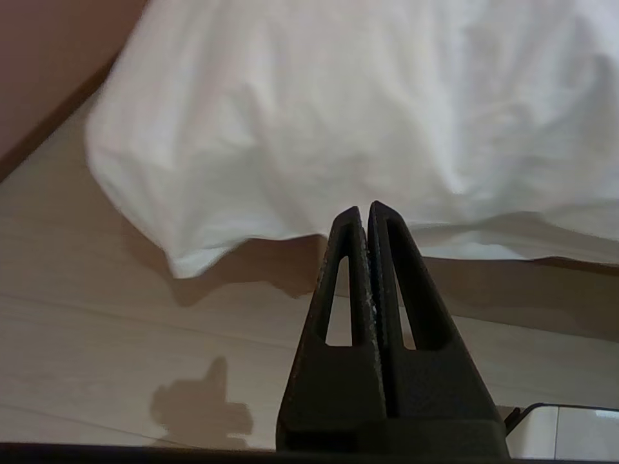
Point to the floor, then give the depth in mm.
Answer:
(164, 322), 825 mm

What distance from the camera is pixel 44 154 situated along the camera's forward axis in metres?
1.162

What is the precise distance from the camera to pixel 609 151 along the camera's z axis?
13.96 inches

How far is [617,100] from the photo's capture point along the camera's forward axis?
336mm

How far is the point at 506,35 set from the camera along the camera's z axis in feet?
1.187

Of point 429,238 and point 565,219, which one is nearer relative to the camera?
point 565,219

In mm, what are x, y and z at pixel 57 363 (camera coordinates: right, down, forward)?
(-457, 238, 774)

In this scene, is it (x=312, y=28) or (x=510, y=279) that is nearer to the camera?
(x=312, y=28)

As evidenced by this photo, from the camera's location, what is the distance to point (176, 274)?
562 millimetres

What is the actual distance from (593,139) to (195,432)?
26.97 inches

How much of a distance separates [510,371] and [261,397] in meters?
0.450

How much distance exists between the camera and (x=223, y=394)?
0.731m

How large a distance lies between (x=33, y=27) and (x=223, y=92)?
3.352ft

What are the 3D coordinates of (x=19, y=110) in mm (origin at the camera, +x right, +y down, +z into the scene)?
(-749, -315, 1117)

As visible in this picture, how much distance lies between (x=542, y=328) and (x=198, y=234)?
0.669 metres

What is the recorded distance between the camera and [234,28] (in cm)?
41.7

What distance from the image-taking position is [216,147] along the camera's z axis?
1.434ft

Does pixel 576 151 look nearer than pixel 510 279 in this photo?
Yes
